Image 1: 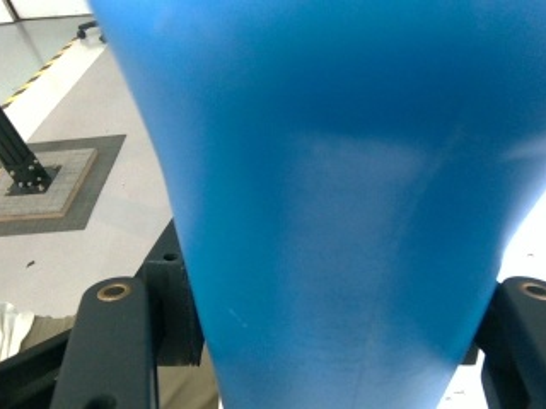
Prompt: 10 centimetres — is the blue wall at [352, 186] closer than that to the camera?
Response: yes

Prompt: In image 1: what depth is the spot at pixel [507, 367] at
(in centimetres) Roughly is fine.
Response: approximately 7 centimetres

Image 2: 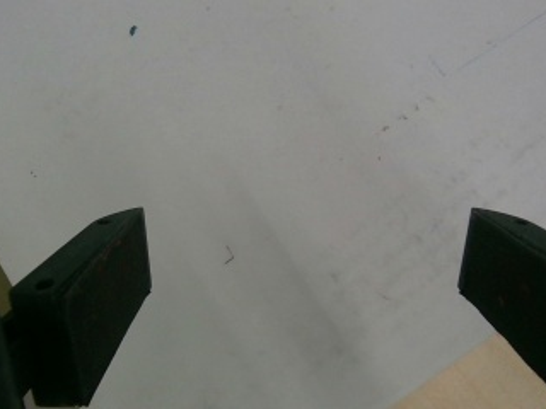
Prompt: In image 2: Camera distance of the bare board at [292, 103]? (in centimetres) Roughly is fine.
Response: approximately 20 centimetres

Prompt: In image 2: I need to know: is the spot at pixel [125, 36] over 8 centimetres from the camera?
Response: yes

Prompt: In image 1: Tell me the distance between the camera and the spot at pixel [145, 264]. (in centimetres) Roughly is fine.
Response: approximately 8 centimetres

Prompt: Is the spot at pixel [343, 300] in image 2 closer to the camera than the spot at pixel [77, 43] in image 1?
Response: yes

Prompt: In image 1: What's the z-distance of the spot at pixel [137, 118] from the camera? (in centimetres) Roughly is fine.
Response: approximately 185 centimetres

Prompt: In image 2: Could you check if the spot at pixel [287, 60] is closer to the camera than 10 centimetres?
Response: no

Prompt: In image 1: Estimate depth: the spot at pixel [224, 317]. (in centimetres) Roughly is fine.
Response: approximately 7 centimetres

